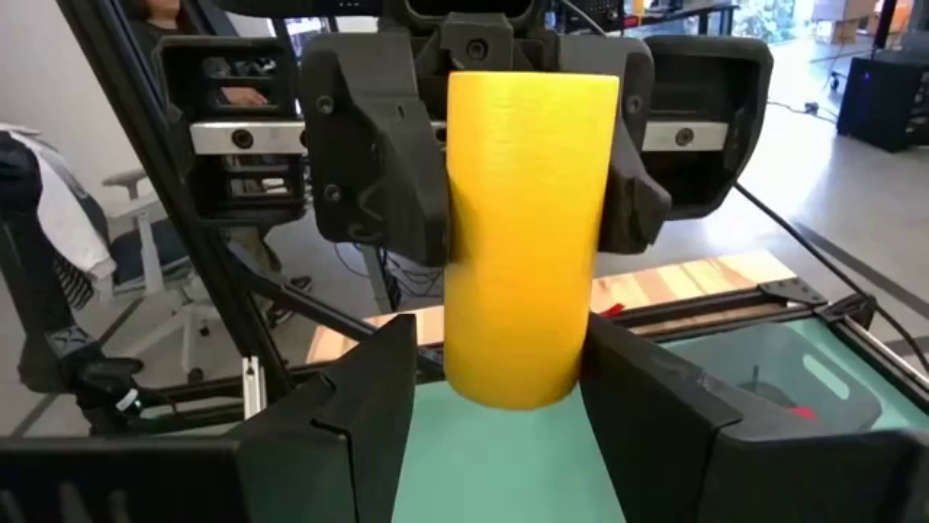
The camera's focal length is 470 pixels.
<question>quick one: wrist camera frame, up or down for the fingers to point at the yellow block at column 530, row 118
Return JSON.</question>
<answer>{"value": "up"}</answer>
